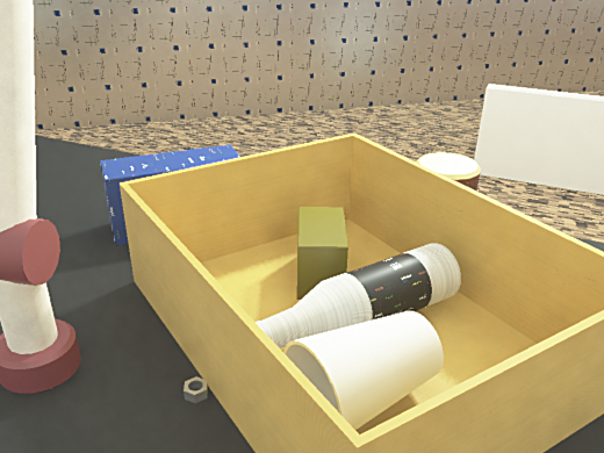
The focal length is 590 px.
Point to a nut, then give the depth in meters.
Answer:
(195,394), 0.495 meters

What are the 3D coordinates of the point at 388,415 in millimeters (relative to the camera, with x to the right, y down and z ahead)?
(72, 156, 487)

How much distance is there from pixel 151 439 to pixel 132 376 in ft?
0.26

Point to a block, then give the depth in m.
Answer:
(320, 246), 0.600 m

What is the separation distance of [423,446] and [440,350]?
0.452 feet

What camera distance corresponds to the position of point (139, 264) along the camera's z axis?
2.033ft

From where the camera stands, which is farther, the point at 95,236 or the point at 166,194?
the point at 95,236

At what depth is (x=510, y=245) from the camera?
572 millimetres

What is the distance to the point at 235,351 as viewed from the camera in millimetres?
436

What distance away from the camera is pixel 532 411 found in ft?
1.36

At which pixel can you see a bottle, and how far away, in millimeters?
[369, 294], 552 millimeters

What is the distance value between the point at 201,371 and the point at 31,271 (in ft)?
0.55

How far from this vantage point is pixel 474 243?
61.2 centimetres

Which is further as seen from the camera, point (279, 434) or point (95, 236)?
point (95, 236)

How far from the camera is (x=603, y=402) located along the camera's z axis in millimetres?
486

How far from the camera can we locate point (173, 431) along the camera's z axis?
0.47 metres

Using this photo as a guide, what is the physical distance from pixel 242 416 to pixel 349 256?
11.64 inches

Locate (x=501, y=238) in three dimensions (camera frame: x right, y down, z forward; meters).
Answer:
(0.194, 0.012, 0.580)

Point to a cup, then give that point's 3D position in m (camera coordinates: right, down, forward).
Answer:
[369, 364], at (0.050, 0.102, 0.438)

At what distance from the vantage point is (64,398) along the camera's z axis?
502mm
